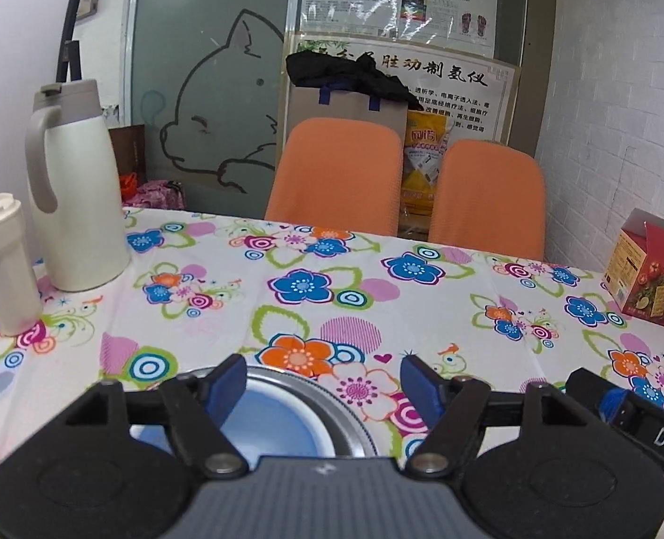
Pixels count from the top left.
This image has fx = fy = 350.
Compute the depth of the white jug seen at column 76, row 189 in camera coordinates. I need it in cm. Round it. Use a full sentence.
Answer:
The depth of the white jug seen at column 76, row 189 is 31 centimetres.
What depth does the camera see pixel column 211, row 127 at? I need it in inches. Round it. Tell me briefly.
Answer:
Pixel column 211, row 127 is at a depth of 57 inches.
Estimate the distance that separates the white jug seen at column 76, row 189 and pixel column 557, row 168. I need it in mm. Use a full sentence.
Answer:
The estimated distance from pixel column 557, row 168 to the white jug seen at column 76, row 189 is 1367 millimetres.
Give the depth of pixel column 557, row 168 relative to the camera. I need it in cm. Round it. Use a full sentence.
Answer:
Pixel column 557, row 168 lies at roughly 105 centimetres from the camera.
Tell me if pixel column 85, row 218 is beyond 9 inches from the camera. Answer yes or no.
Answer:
yes
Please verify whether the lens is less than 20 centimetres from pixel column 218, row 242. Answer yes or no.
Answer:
no
